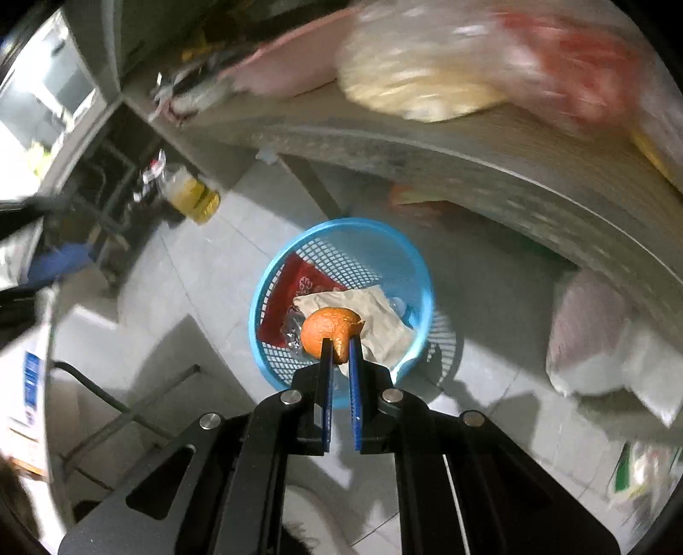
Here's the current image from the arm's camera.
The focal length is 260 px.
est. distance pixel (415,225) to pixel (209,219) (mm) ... 865
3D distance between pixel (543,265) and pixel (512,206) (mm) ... 377
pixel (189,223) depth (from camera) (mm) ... 1081
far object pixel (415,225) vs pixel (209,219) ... pixel (209,219)
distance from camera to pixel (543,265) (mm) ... 397
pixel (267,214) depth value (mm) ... 829
